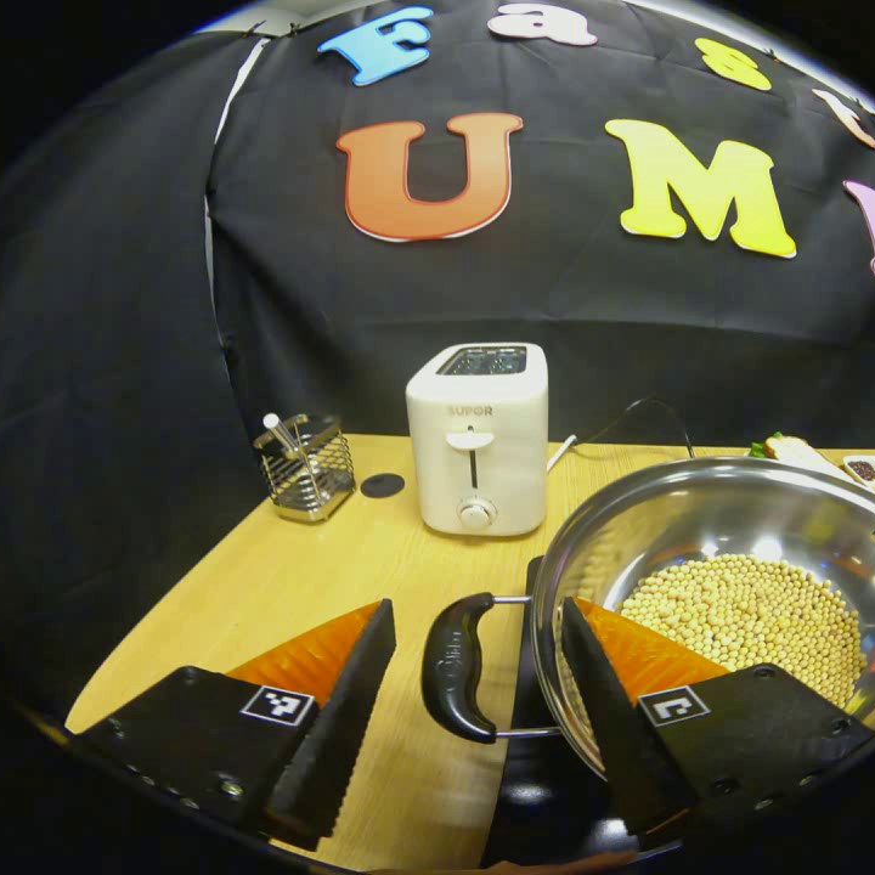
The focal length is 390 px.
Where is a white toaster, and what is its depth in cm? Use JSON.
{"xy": [476, 396], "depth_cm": 28.0}
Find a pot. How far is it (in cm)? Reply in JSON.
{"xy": [693, 508], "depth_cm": 22.9}
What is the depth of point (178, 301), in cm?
42.9
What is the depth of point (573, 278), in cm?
51.6
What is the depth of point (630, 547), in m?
0.218
